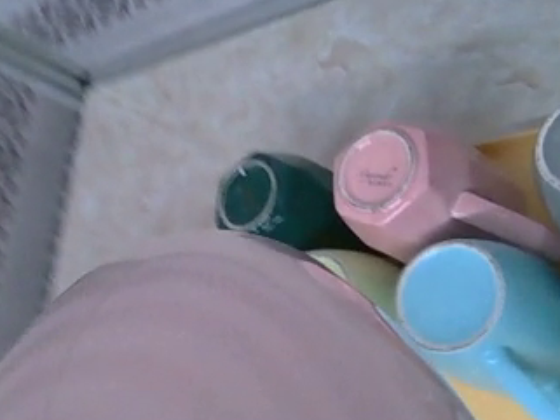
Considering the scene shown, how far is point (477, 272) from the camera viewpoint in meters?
0.35

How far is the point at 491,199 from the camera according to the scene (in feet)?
1.31

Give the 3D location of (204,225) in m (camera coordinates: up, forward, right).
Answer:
(-0.015, 0.628, -0.069)

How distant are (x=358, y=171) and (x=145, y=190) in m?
0.35

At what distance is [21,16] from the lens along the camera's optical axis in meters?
0.77

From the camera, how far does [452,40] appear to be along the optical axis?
0.53m

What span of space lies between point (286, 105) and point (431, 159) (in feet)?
0.83

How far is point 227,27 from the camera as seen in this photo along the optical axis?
70.1 cm

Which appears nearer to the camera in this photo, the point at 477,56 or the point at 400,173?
the point at 400,173

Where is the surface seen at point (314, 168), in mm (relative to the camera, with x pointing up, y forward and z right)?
(26, 456, 21)

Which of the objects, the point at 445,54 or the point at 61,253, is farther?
the point at 61,253

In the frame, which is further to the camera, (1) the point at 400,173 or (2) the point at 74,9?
(2) the point at 74,9

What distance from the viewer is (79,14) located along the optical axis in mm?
754

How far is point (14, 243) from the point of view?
0.80m

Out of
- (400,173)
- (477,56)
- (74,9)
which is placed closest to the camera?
(400,173)

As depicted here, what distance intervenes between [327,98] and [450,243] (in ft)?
0.83

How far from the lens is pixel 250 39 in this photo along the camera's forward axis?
0.67m

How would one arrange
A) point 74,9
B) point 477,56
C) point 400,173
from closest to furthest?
point 400,173 < point 477,56 < point 74,9

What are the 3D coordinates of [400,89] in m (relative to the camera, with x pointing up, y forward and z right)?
(0.088, 0.542, 0.088)

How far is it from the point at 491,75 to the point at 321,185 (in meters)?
0.15

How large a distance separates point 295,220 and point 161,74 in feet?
1.22

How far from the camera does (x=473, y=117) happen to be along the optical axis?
0.50m

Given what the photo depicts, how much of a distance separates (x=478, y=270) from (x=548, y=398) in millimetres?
76
